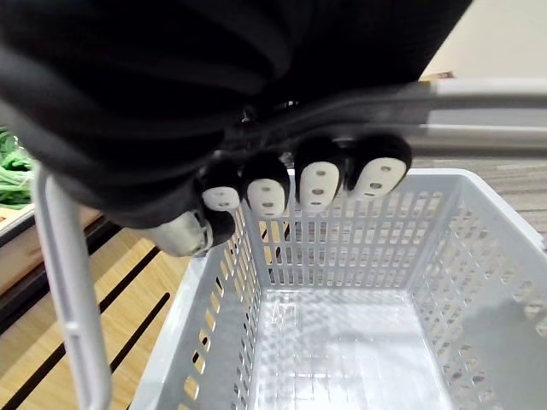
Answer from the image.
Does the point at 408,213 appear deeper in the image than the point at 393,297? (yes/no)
No
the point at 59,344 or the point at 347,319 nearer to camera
The point at 347,319
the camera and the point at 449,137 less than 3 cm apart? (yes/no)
No
